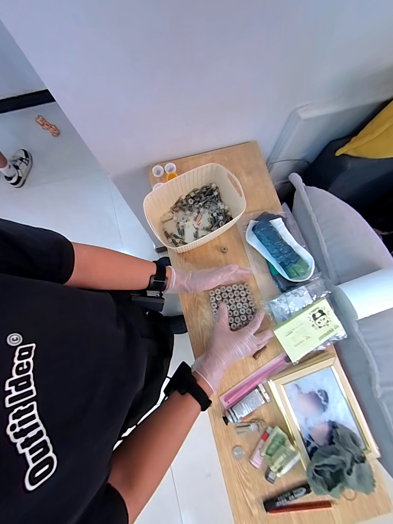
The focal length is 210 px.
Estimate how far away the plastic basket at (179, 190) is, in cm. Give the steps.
Edges: (151, 228), (240, 184)
Real size: about 24.2 cm
Apparent size = sqrt((240 - 151)^2 + (228 - 184)^2) = 99 px
Depth = focal length * real size / apparent size = 210 * 24.2 / 99 = 51.3 cm
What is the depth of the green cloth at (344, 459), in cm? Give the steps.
Edges: (336, 422), (336, 497)
Real size: about 14.1 cm
Apparent size = 497 - 422 = 75 px
Depth = focal length * real size / apparent size = 210 * 14.1 / 75 = 39.5 cm
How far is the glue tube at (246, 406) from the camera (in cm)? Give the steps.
Edges: (223, 421), (266, 391)
Real size: about 11.3 cm
Apparent size = sqrt((266 - 223)^2 + (421 - 391)^2) = 52 px
Depth = focal length * real size / apparent size = 210 * 11.3 / 52 = 45.6 cm
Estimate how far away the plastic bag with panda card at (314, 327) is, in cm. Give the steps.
Edges: (281, 346), (335, 314)
Real size: about 13.9 cm
Apparent size = sqrt((335 - 281)^2 + (346 - 314)^2) = 63 px
Depth = focal length * real size / apparent size = 210 * 13.9 / 63 = 46.3 cm
